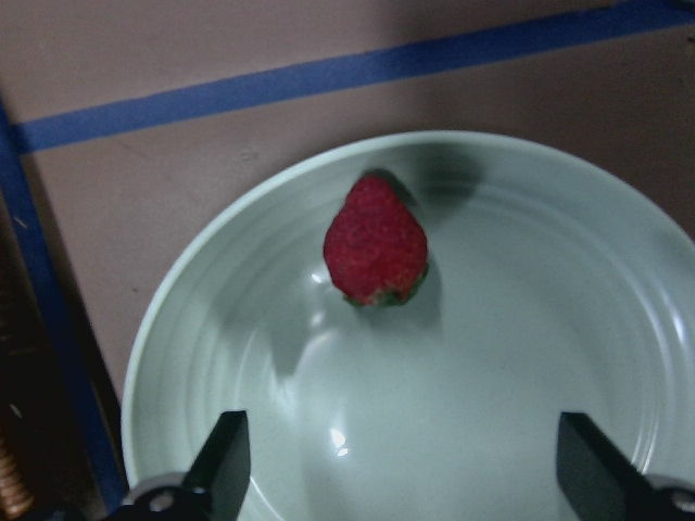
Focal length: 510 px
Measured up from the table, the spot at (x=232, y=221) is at 2.4 centimeters.
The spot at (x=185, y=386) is 1.6 centimeters above the table.
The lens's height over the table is 16.9 centimeters.
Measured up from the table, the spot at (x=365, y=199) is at 2.6 centimeters.
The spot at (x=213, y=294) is 1.6 centimeters above the table.
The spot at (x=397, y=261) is 3.4 centimeters above the table.
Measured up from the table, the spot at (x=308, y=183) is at 1.9 centimeters.
